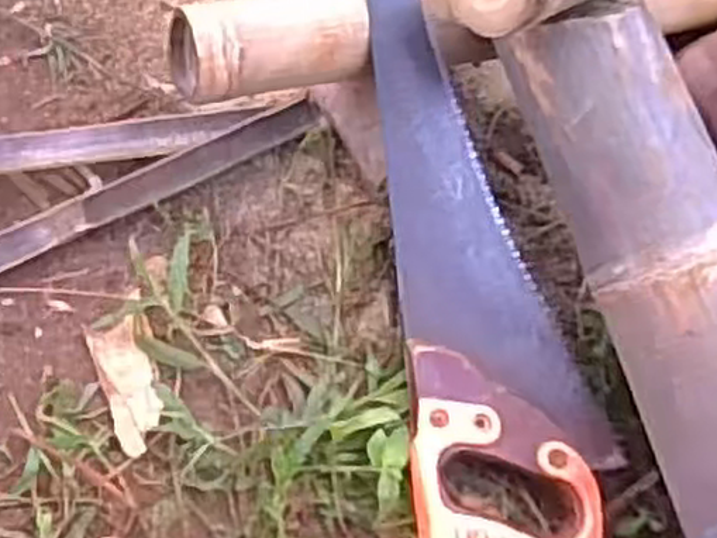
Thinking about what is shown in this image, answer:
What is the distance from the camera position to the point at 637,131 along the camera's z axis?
0.652 m

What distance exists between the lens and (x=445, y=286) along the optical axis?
2.324 feet

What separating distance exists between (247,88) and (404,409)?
24.4 centimetres

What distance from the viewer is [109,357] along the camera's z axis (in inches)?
27.55

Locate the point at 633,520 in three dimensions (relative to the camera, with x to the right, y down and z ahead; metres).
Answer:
(0.168, 0.159, 0.710)

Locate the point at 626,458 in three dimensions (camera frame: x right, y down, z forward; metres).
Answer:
(0.162, 0.118, 0.699)

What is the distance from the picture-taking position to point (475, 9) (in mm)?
635

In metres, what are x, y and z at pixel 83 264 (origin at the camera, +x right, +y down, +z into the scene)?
(-0.212, -0.002, 0.730)

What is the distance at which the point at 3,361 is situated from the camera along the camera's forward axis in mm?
698

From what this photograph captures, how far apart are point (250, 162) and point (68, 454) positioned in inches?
10.65

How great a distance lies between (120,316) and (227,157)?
0.520ft

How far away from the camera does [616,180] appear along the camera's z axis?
0.648 meters

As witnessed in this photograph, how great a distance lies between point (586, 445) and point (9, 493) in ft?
1.259

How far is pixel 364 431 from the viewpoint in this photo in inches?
26.84

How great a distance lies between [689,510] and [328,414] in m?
0.215

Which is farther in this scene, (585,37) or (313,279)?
(313,279)

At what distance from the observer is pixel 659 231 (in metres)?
0.639

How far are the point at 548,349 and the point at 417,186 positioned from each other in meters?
0.137

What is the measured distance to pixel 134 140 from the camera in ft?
2.462

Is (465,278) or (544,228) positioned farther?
(544,228)
